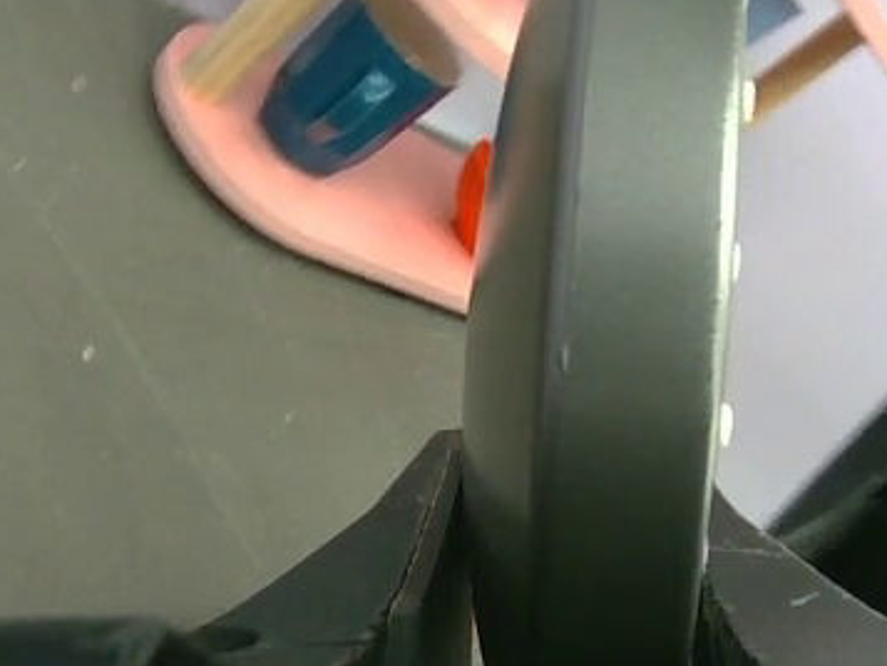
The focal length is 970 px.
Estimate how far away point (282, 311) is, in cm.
56.4
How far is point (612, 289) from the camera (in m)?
0.077
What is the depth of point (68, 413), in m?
0.404
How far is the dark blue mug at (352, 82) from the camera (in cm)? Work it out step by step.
Real size ≈ 7.5 cm
Edges: (310, 33), (396, 133)
Size in the image = √((396 − 310)² + (133 − 33)²) = 132 px
Depth = focal length × real size / size in the image = 970 × 7.5 / 132 = 55.1 cm
